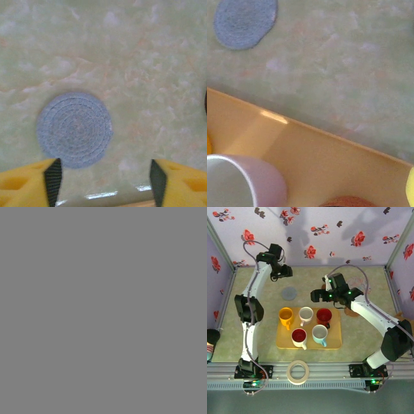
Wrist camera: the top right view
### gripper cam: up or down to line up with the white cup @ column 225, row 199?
down

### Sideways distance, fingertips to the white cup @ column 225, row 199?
5.6 centimeters to the left

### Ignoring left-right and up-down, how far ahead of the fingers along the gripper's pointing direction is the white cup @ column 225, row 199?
~11.4 centimeters

